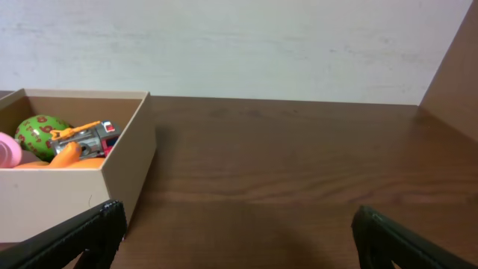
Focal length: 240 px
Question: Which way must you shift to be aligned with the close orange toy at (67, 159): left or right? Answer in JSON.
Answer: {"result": "left"}

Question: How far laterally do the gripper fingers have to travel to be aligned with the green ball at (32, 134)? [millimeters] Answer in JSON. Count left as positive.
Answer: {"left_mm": 277}

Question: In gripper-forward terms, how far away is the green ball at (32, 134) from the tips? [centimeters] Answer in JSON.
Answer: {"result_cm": 22.0}

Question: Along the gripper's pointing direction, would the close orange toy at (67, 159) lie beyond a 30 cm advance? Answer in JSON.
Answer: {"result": false}

